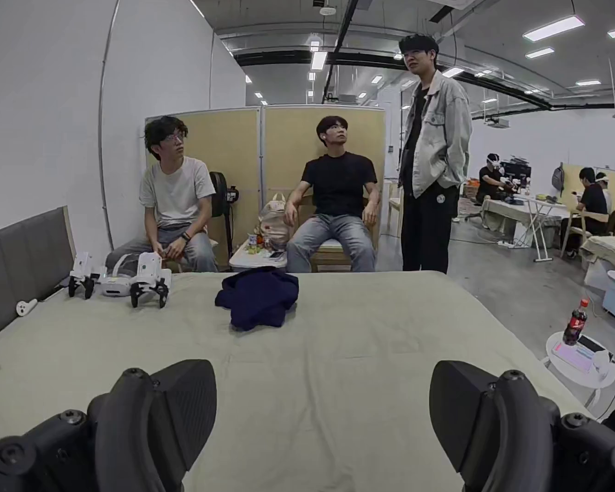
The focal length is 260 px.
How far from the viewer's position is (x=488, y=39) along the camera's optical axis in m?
4.375

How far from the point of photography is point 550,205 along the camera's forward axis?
2.054 meters

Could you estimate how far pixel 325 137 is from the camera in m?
1.708

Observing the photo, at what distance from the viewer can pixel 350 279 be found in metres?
1.106

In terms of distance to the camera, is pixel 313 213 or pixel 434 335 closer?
pixel 434 335

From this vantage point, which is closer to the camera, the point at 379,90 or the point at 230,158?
the point at 230,158

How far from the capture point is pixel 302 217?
1.947 meters

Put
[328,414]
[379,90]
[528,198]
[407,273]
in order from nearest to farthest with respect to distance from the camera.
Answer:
[328,414] → [407,273] → [528,198] → [379,90]

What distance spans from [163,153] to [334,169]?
1105 millimetres

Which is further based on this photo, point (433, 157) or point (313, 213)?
point (313, 213)

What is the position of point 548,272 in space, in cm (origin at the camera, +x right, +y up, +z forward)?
(264.6, -30.3, 205.3)

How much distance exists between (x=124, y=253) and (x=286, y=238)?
1096 mm

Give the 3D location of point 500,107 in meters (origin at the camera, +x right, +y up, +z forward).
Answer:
(6.226, 4.572, 6.193)

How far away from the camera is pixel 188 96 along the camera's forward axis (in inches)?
102.74

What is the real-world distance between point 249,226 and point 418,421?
74.66 inches

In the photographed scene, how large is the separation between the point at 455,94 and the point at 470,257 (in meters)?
2.101

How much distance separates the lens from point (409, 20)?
4.862 metres

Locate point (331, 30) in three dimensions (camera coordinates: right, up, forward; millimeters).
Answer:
(505, 5270, 4977)

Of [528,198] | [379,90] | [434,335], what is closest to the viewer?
[434,335]

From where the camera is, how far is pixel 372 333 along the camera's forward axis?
739mm

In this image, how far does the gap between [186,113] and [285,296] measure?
1.834 metres

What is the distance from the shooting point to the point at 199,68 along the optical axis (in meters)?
2.768

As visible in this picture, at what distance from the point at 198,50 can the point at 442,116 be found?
3245 millimetres
